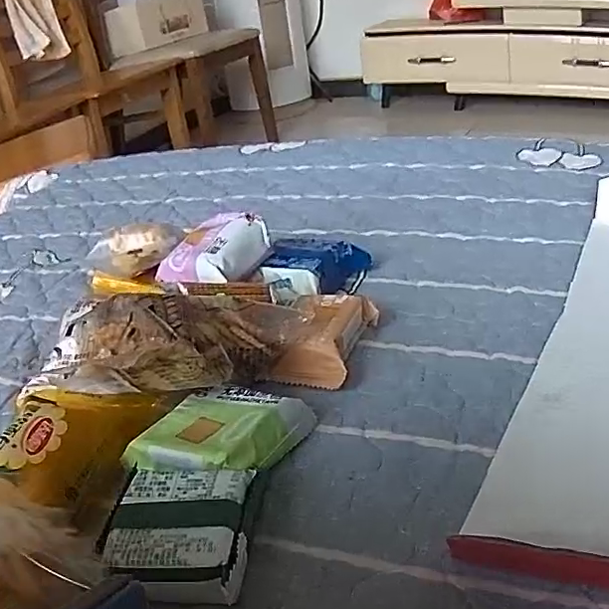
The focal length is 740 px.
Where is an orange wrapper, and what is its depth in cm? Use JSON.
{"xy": [335, 352], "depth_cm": 33.7}
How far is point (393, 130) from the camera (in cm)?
253.8
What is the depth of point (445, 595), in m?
0.229
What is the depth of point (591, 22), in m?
2.378
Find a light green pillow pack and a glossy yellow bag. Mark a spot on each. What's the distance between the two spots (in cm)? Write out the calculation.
Light green pillow pack: at (226, 437), depth ≈ 27.7 cm
Glossy yellow bag: at (47, 452), depth ≈ 25.9 cm
Gap across the image ≈ 6.8 cm
Depth gap = 27.7 - 25.9 = 1.8 cm
Distance = √(gap across the image² + depth gap²) = √(6.8² + 1.8²) = 7.0 cm
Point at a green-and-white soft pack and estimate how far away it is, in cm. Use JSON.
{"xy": [186, 526], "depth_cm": 23.8}
